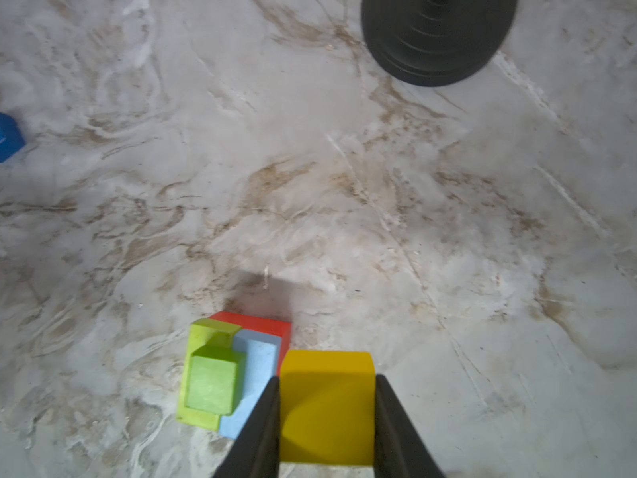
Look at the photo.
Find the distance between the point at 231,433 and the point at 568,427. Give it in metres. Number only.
0.235
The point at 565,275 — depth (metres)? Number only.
0.190
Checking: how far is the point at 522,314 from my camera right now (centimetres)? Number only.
19.3
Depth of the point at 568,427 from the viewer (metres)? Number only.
0.187
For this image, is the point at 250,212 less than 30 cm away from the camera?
Yep.
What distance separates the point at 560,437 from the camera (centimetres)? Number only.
18.8
